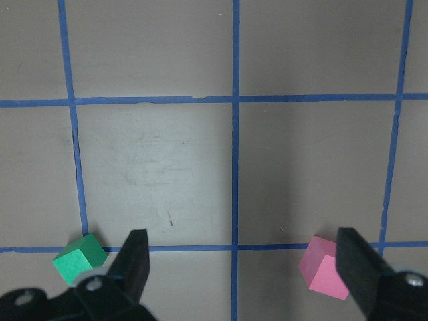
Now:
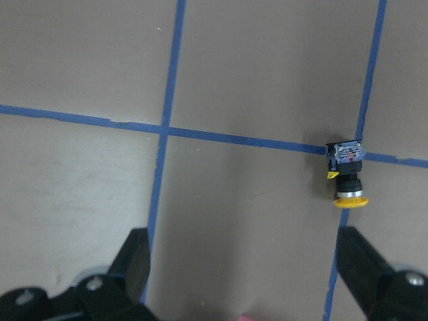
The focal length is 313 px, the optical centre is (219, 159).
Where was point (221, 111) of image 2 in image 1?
[280, 76]
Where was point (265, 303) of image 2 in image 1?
[330, 226]
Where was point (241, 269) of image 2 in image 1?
[308, 201]
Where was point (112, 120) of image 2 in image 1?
[193, 97]
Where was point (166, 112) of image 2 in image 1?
[235, 83]
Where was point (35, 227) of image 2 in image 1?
[147, 187]
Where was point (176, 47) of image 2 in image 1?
[237, 28]
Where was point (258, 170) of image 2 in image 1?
[315, 121]
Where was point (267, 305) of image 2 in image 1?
[332, 226]
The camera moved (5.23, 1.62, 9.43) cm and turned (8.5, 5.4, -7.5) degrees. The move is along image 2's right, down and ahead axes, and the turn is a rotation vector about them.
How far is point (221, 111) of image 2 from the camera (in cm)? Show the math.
Match in image 1: (280, 76)
Lens distortion: small
Without the rotation = (280, 76) rotated by (-8.5, -5.4, 7.5) degrees = (256, 131)
Shift in x = 256 - 221 = 35 px
Pixels from centre = 256 - 219 = 37 px
Depth = (focal length × move right - pixels from centre × move ahead) / shift = (313 × 5.23 - 37 × 9.43) / 35 = (1636.99 - 348.91) / 35 = 1288.08 / 35 = 36.8 cm
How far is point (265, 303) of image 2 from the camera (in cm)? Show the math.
Match in image 1: (330, 226)
Lens distortion: small
Without the rotation = (330, 226) rotated by (-8.5, -5.4, 7.5) degrees = (289, 286)
Shift in x = 289 - 265 = 24 px
Pixels from centre = 289 - 219 = 70 px
Depth = (focal length × move right - pixels from centre × move ahead) / shift = (313 × 5.23 - 70 × 9.43) / 24 = (1636.99 - 660.1) / 24 = 976.89 / 24 = 40.7 cm
